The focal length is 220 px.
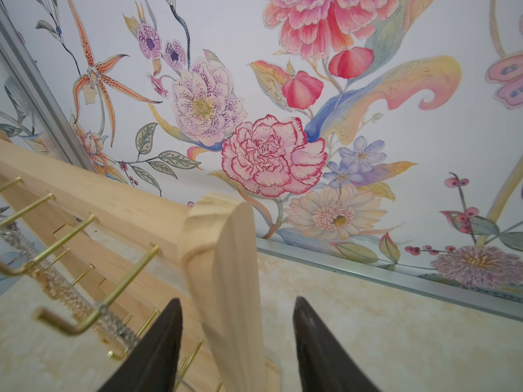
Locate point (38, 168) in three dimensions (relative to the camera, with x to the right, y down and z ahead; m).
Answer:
(-0.126, -0.014, 0.109)

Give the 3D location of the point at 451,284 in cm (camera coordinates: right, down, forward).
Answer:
(27.7, 12.1, 36.5)

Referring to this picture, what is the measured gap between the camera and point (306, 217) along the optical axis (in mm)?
369

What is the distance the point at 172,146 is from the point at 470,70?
374 mm

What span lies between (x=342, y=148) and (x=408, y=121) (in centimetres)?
6.7

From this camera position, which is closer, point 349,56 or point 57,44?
point 349,56

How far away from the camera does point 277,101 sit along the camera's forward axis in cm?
27.2

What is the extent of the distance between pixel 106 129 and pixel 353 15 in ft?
1.42

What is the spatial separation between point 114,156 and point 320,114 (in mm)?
420

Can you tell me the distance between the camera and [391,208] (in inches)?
12.38

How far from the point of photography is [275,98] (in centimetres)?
27.1

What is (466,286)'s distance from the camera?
0.36m

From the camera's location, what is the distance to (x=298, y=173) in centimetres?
32.4

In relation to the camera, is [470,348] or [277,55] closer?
[277,55]

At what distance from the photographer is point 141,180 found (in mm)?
453

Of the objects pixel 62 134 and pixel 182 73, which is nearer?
pixel 182 73

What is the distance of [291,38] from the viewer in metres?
0.23
